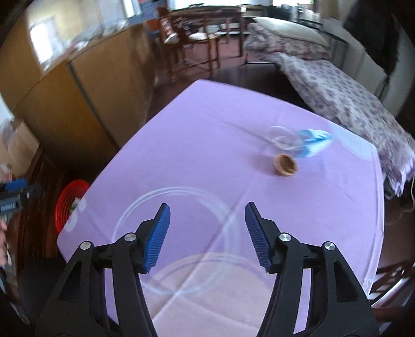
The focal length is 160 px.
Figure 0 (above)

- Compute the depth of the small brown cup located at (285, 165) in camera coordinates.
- That's 0.202 m.
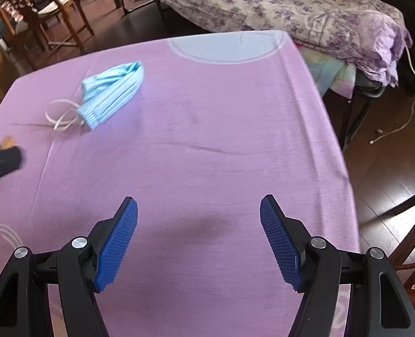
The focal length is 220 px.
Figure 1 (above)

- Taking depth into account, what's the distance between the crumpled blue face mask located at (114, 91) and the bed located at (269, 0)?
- Estimated: 0.695 m.
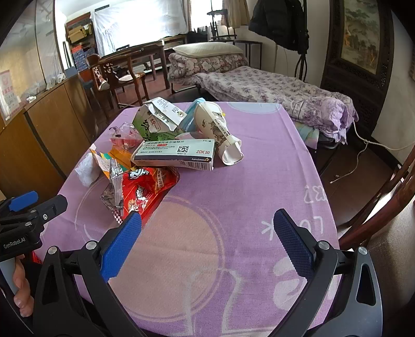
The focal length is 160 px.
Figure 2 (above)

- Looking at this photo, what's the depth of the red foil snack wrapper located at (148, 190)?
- I'd estimate 0.208 m.
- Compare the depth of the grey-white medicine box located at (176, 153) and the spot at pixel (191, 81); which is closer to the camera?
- The grey-white medicine box located at (176, 153), by the look of it.
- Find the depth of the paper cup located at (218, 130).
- That's 0.209 m.
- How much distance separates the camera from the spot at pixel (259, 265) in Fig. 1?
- Maybe 0.124 m.
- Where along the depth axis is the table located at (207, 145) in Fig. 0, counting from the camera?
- Roughly 0.250 m.
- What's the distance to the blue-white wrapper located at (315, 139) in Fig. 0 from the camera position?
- I'd say 0.197 m.
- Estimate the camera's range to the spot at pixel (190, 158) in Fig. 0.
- It's about 0.239 m away.
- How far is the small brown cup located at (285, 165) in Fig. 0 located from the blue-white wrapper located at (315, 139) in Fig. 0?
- Somewhere around 0.066 m.
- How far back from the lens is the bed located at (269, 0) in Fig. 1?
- It's 0.551 m away.
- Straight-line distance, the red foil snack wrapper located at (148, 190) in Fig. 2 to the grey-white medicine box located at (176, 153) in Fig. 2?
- About 0.066 m, straight-line.
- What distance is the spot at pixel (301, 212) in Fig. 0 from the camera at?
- The spot at pixel (301, 212) in Fig. 0 sits about 0.176 m away.
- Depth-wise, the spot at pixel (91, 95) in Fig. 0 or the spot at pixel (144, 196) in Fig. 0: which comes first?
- Looks like the spot at pixel (144, 196) in Fig. 0.
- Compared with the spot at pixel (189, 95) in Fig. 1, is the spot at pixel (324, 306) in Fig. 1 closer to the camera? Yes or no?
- Yes.
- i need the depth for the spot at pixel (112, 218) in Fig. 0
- That's 0.192 m.
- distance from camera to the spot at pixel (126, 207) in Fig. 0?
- Somewhere near 0.201 m.
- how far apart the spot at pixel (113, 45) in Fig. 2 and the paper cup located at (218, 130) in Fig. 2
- 3.566 m
